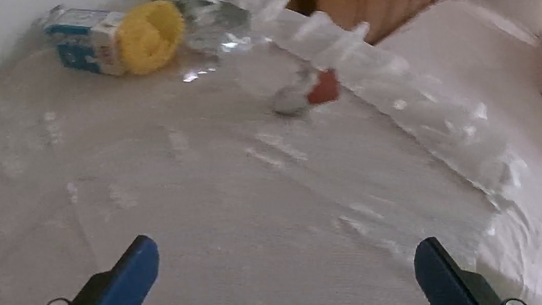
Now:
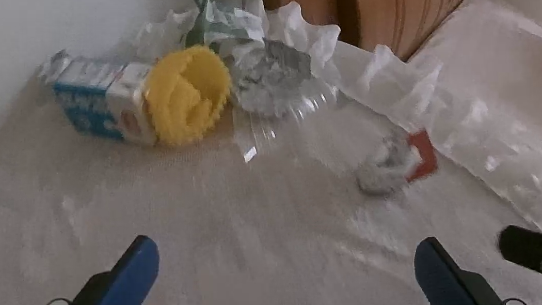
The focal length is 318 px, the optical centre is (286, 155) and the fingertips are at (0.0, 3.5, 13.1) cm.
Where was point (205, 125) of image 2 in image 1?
[161, 58]
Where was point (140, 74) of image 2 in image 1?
[117, 19]
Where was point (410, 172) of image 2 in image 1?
[310, 94]
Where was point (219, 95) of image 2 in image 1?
[174, 37]
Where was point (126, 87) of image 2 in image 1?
[106, 26]
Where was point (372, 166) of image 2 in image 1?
[286, 92]
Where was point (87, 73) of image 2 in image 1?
[77, 18]
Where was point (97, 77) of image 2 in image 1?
[84, 21]
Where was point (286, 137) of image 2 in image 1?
[224, 72]
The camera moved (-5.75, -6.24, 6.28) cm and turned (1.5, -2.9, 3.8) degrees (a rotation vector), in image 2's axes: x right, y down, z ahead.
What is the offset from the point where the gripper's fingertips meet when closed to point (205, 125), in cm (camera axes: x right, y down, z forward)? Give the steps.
In image 1: (161, 58)
Lens distortion: too large to triangulate
Depth by eye ≈ 25.8 cm
Right of the camera ≈ -6.8 cm
Down from the camera ≈ -2.5 cm
From the fingertips = (right, down, depth) − fingertips = (-6.8, -2.5, 25.8) − (0.0, 3.5, 13.1) = (-6.8, -6.0, 12.7) cm
Between the fingers? no
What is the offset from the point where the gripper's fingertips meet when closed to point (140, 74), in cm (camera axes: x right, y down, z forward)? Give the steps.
In image 1: (117, 19)
Lens distortion: too large to triangulate
Depth by eye ≈ 24.0 cm
Right of the camera ≈ -12.3 cm
Down from the camera ≈ -6.8 cm
From the fingertips = (right, down, depth) − fingertips = (-12.3, -6.8, 24.0) − (0.0, 3.5, 13.1) = (-12.3, -10.3, 10.9) cm
Between the fingers? no
